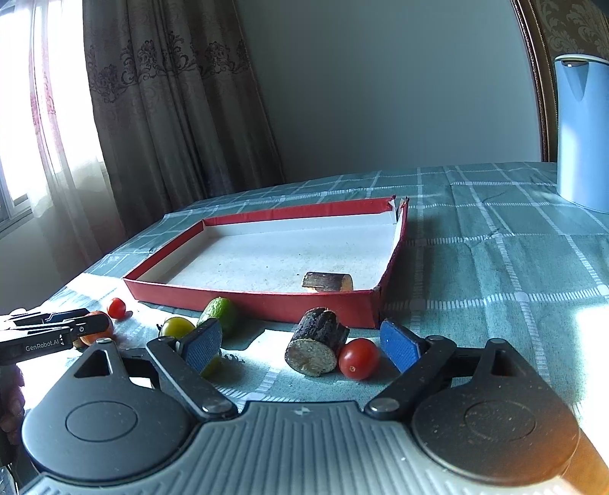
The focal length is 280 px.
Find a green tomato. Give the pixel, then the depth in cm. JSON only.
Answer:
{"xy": [176, 327], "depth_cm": 21.0}

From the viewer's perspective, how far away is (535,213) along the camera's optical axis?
0.893 feet

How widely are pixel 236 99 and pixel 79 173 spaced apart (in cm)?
78.3

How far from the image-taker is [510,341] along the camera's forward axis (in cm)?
13.9

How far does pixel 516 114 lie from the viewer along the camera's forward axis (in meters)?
0.690

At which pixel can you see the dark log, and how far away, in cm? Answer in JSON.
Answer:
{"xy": [318, 340], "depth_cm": 16.4}

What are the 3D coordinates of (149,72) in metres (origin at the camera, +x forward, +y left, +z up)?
(0.783, 0.556, 0.665)

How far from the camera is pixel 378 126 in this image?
3.463ft

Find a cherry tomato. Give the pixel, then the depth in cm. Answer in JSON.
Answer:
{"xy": [359, 359], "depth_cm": 15.3}

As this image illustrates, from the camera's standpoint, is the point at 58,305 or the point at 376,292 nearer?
the point at 376,292

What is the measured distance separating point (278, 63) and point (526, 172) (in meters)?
1.172

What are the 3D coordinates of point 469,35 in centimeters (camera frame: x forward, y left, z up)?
(64.4, -59.0, 76.7)

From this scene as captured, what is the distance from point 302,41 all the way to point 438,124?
2.305ft

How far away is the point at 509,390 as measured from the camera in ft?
0.166

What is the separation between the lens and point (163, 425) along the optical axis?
0.046 meters

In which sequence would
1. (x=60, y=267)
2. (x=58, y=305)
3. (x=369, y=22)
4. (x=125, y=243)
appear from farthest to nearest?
(x=369, y=22) → (x=60, y=267) → (x=125, y=243) → (x=58, y=305)

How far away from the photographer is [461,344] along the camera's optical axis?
15.8cm

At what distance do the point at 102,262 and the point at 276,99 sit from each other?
1.102 metres

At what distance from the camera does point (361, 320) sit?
0.197 m

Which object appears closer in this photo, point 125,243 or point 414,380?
point 414,380
